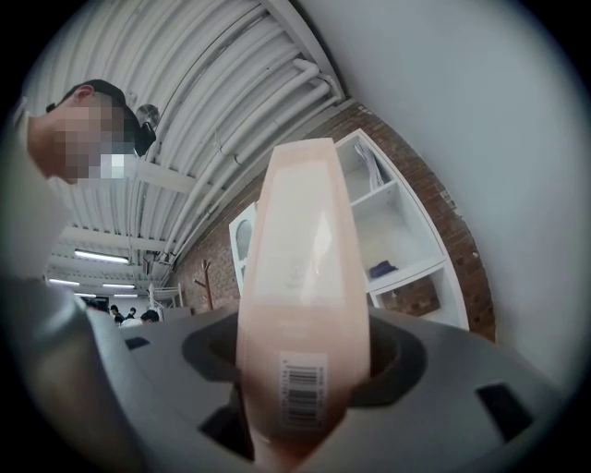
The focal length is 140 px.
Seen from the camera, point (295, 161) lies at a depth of 0.108 metres.
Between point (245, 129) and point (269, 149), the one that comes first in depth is point (245, 129).
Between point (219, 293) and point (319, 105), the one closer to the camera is point (319, 105).
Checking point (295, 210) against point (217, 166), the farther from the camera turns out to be point (217, 166).
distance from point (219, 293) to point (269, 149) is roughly 1.711 metres
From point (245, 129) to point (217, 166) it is 0.440 metres.
